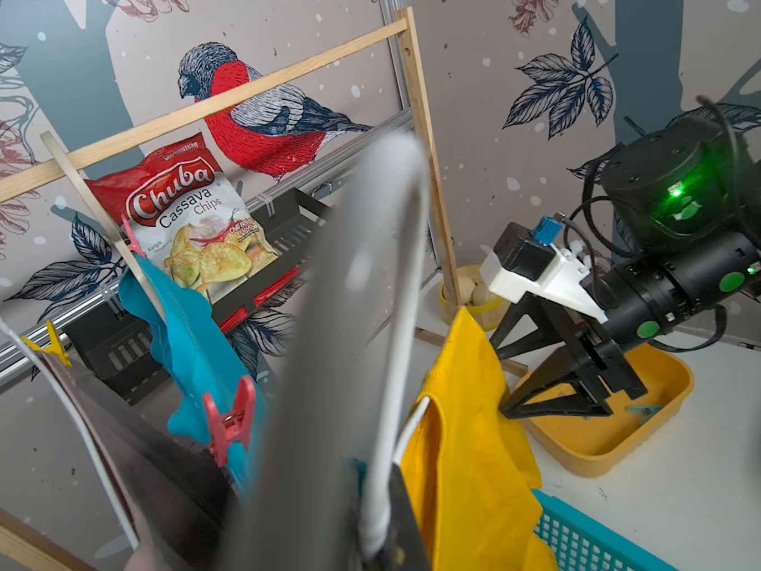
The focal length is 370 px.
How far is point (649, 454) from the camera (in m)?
0.55
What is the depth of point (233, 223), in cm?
56.7
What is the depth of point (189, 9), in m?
0.58
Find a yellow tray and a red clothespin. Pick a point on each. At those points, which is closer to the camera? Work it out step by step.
Yellow tray: pixel (588, 443), depth ≈ 58.3 cm
Red clothespin: pixel (229, 427), depth ≈ 19.1 cm
Depths: 19.1 < 58.3
Answer: red clothespin
